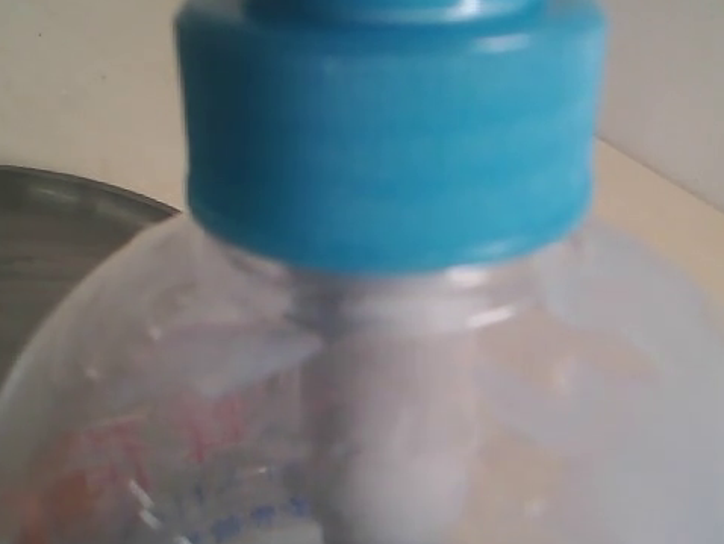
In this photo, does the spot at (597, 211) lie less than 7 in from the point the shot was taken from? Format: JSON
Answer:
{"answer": false}
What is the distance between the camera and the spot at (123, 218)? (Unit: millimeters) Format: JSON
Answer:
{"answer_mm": 317}
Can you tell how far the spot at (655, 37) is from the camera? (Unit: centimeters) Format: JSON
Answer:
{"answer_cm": 43.1}
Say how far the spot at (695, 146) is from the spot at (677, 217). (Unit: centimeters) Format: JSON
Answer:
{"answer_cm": 4.6}
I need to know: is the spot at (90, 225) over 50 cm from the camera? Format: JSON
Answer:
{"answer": false}
